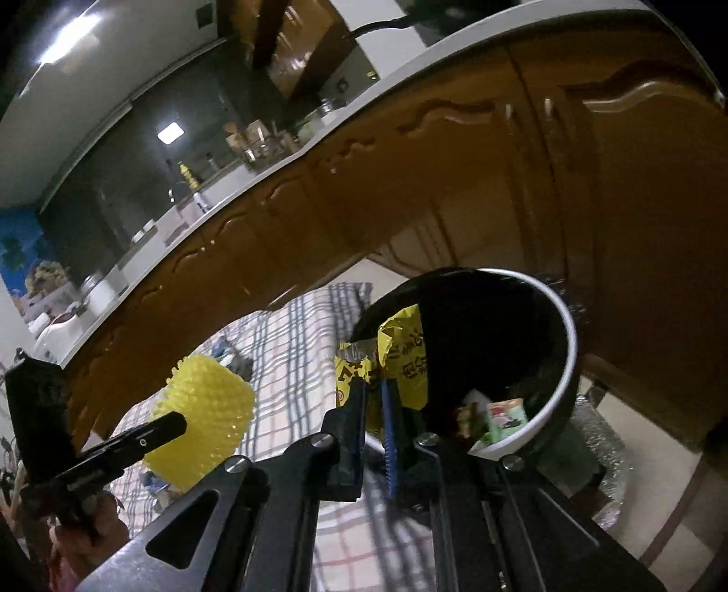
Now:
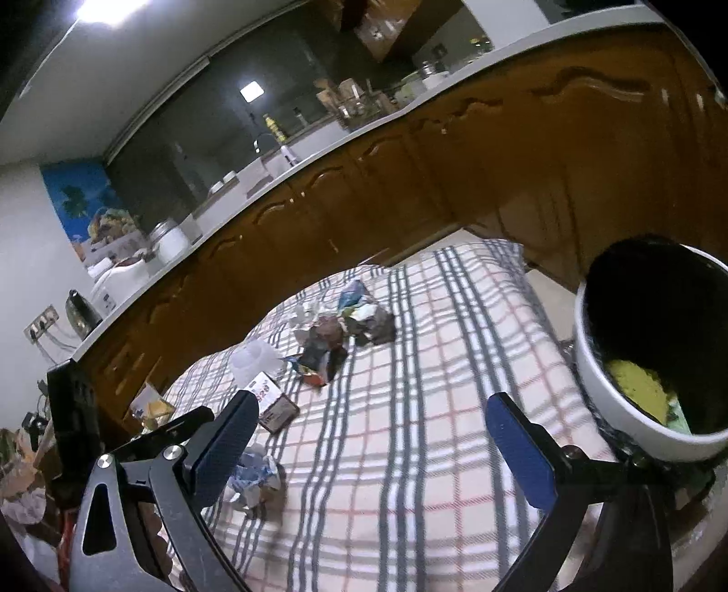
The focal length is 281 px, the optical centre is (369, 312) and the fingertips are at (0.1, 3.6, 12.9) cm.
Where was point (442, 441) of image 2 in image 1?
[265, 451]
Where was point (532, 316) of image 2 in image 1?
[330, 355]
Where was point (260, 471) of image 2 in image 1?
[165, 480]
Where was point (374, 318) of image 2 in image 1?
[232, 365]
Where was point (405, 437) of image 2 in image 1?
[245, 450]
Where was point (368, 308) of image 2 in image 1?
[229, 358]
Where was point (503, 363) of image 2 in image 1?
[303, 394]
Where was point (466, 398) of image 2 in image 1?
[282, 420]
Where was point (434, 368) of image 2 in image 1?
[267, 400]
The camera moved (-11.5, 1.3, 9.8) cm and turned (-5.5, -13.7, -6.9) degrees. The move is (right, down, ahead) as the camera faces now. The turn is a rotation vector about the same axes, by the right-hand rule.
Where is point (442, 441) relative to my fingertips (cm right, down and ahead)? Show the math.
In image 1: (265, 451)
Lens distortion: too large to triangulate
Estimated depth: about 18.7 cm
Right of the camera: about 5.4 cm
Down from the camera: about 9.5 cm
From the fingertips = (right, down, depth) - fingertips = (5.4, 9.5, 18.7) - (0.1, 3.6, 12.9) = (5.3, 5.9, 5.8) cm
Is that point where the fingertips would close? no
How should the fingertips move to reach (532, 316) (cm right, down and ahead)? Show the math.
In image 1: (330, 355)
Lens distortion: too large to triangulate
Estimated depth: about 21.3 cm
Right of the camera: about 14.1 cm
Down from the camera: about 0.3 cm
From the fingertips = (right, down, depth) - fingertips = (14.1, 0.3, 21.3) - (0.1, 3.6, 12.9) = (14.0, -3.3, 8.4) cm
Is that point where the fingertips would close? no
